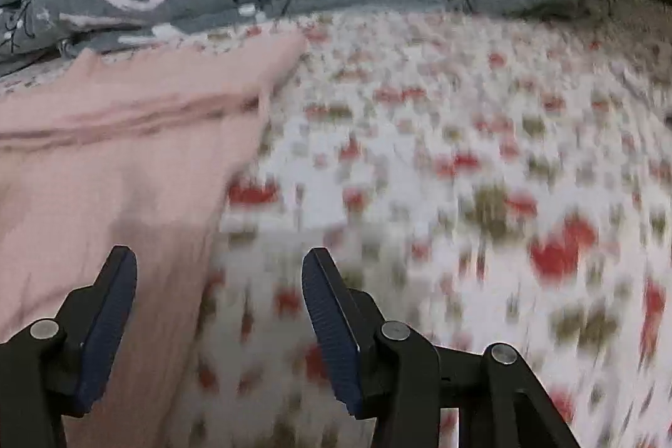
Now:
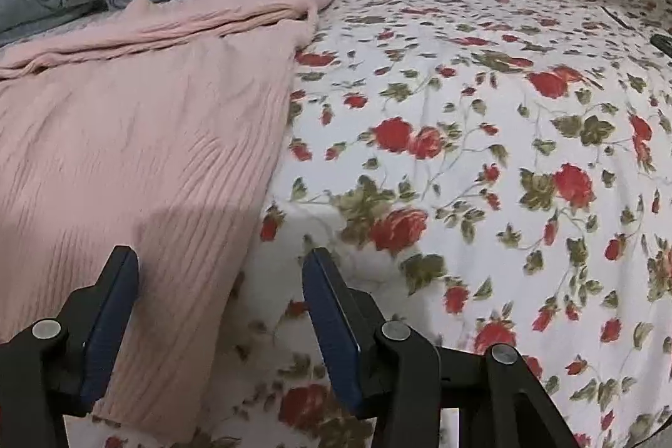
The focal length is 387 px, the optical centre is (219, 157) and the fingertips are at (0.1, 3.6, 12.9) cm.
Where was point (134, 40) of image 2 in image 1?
[61, 129]
